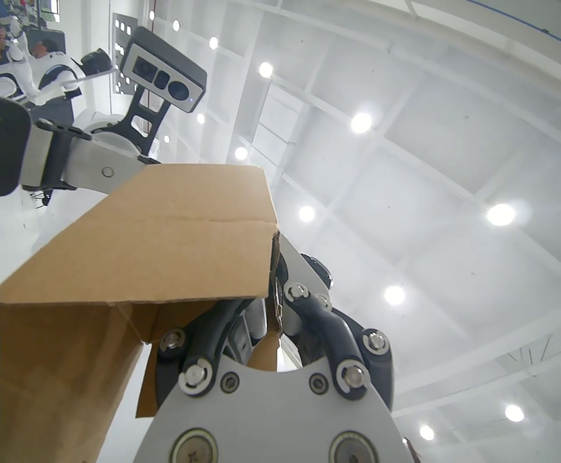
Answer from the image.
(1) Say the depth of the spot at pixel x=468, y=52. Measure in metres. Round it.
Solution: 4.3 metres from the camera.
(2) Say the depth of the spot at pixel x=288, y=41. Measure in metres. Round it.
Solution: 7.2 metres from the camera.
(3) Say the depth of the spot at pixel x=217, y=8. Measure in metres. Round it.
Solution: 7.5 metres from the camera.
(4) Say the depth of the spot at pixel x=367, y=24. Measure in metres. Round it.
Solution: 5.4 metres from the camera.
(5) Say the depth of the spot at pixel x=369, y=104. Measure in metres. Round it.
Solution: 6.4 metres from the camera.
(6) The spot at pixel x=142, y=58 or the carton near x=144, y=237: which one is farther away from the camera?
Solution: It would be the spot at pixel x=142, y=58.
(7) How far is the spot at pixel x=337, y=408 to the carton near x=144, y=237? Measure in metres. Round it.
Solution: Roughly 0.1 metres.
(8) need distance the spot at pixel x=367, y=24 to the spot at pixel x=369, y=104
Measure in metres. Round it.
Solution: Best guess: 2.1 metres.
